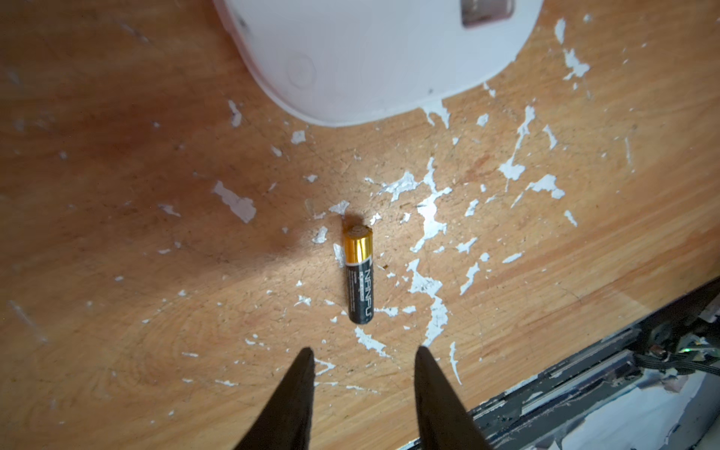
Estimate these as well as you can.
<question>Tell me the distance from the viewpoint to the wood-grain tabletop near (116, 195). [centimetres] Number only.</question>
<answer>9.3</answer>
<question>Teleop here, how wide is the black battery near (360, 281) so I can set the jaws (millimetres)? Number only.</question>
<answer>13</answer>
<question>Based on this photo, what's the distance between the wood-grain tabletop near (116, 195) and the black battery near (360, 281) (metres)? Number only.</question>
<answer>0.101</answer>
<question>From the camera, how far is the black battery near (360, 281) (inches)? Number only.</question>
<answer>4.8</answer>
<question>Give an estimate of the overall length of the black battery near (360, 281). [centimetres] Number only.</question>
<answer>5.0</answer>
